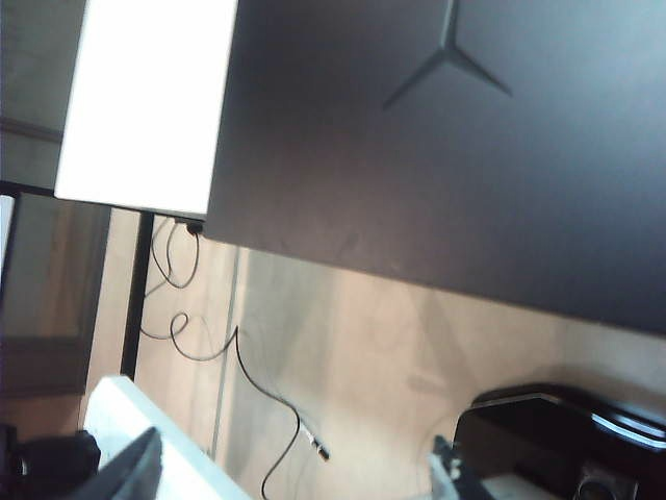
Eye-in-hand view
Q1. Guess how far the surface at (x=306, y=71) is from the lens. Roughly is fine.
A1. 26 centimeters

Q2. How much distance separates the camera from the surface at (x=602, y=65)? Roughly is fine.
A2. 15 centimeters

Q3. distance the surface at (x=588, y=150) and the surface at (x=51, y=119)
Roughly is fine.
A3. 298 centimeters

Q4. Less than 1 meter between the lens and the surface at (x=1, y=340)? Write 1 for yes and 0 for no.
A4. 0

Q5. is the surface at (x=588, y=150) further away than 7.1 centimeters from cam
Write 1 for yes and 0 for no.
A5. 1

